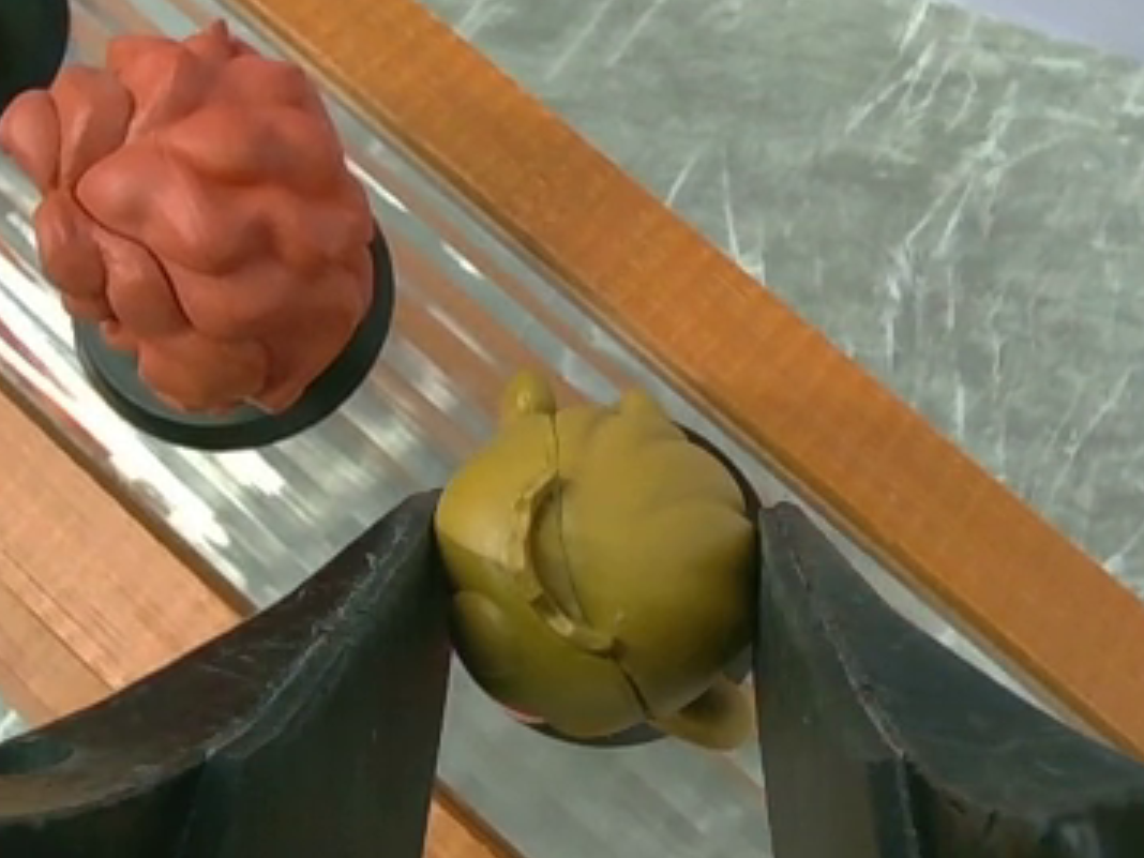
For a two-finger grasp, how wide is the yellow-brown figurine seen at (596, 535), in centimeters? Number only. 3
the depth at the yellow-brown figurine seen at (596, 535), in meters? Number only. 0.12
